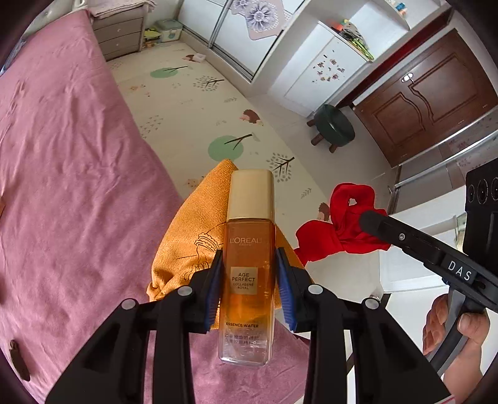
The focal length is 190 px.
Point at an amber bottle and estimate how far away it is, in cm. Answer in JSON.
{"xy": [248, 293], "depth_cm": 9.7}
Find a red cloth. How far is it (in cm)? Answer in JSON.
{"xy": [320, 239], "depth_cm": 16.8}
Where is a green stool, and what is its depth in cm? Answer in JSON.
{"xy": [334, 128], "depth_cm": 112.2}
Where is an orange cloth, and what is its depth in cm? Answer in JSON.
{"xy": [192, 239], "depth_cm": 12.9}
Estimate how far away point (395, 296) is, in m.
1.123
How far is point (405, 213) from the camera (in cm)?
110.7
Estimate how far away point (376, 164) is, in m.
1.752
